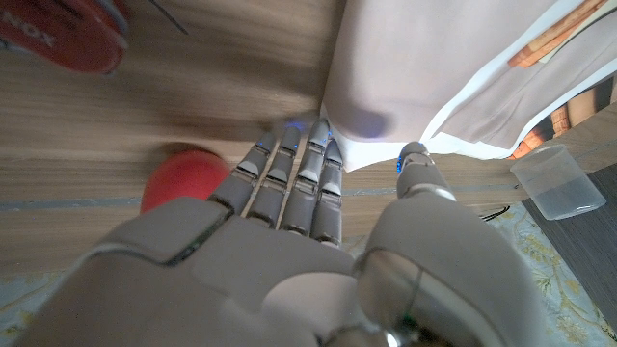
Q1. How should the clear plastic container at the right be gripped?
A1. Gently, without squeezing its sides.

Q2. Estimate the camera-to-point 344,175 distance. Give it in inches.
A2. 11.2 inches

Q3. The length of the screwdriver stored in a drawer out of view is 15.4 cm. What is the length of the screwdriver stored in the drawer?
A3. The screwdriver stored in the drawer is 15.4 cm long.

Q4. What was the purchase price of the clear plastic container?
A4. The photo cannot show this.

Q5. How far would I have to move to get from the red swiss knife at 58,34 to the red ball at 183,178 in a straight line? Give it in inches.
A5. 3.7 inches

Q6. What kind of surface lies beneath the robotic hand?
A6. The hand is above a brown surface with a wood-grain appearance.

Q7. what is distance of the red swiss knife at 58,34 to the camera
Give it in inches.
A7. 3.1 inches

